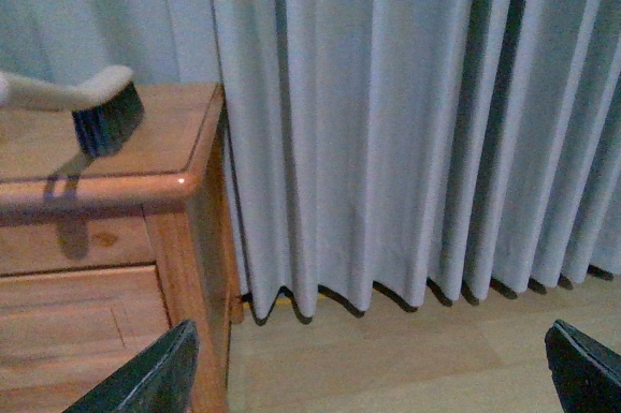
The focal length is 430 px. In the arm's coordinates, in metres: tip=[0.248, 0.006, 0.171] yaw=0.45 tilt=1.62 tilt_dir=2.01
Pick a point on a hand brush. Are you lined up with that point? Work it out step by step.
Hand brush: at (92, 104)
Spot straight below the gripper: below the picture
Error right in the picture ≈ -0.241 m
Error up in the picture ≈ 0.345 m
Picture right, in the arm's axes = (cos(yaw), sin(yaw)) = (cos(0.45), sin(0.45)) = (0.900, 0.435)
Picture up, in the arm's axes = (-sin(yaw), cos(yaw)) = (-0.435, 0.900)
Move = error right * picture right + error up * picture up = -0.241 * (0.900, 0.435) + 0.345 * (-0.435, 0.900) = (-0.367, 0.206) m
Target = tip + move = (0.248, 0.006) + (-0.367, 0.206) = (-0.119, 0.212) m
Distance to move = sqrt((-0.367)^2 + 0.206^2) = 0.421 m
Lined up (within 0.02 m)? 0.421 >= 0.02, so no
